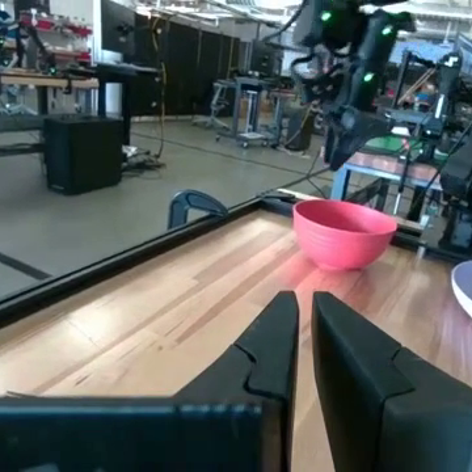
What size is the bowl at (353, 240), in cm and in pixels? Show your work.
Physical size ≈ 13.6 cm
Opposite edges: (295, 234), (393, 234)
Size in pixels = 393 - 295 = 98 px
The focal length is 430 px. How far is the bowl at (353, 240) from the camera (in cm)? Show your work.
Distance = focal length × physical size / size in pixels = 430 × 13.6 / 98 = 59.7 cm
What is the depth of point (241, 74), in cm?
481.6
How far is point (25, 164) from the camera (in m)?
3.61
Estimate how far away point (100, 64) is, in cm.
349.6
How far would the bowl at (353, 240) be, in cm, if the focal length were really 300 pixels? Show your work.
Distance = focal length × physical size / size in pixels = 300 × 13.6 / 98 = 41.6 cm
